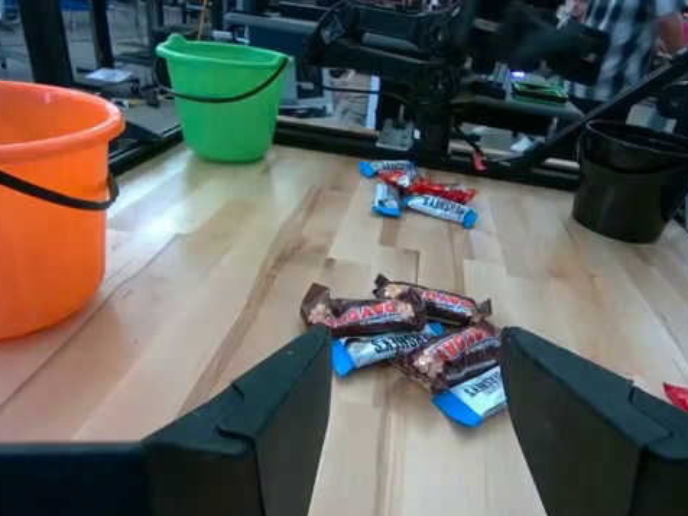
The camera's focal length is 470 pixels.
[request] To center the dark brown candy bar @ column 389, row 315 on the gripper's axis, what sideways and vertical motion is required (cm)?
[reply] left by 0.1 / down by 9.5
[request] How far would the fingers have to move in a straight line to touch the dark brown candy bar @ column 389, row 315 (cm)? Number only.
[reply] 23.1
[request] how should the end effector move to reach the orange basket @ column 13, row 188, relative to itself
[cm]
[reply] left by 18.9 / up by 1.3 / forward by 13.0
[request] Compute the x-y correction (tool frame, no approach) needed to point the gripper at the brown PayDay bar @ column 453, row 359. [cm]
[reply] right by 4.0 / down by 10.8
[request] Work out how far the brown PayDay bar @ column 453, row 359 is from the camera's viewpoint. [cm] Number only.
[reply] 30.8
